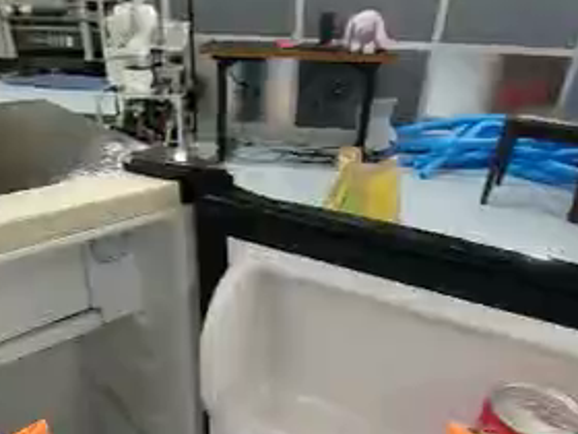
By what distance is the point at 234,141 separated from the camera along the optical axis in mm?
3619

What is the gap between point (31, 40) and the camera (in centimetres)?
565.9

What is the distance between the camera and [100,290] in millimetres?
476

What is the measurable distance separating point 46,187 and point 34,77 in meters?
6.427

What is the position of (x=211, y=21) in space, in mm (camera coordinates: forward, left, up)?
(3408, 500, 1180)

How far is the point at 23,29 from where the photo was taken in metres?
5.602

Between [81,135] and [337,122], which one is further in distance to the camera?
[337,122]

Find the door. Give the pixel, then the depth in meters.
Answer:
(351, 333), 0.368 meters

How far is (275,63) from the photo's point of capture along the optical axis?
3534 mm

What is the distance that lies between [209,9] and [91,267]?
3207 mm

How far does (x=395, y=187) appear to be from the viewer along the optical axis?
2.305 metres

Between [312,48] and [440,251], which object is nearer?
[440,251]

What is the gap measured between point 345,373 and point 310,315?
0.180 ft

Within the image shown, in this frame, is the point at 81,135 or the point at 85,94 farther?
the point at 85,94

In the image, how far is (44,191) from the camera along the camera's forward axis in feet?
1.200

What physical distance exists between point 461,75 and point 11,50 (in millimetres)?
4790

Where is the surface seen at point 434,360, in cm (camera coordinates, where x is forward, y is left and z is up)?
(34.5, -10.3, -10.2)

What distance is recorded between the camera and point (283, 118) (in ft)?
11.946
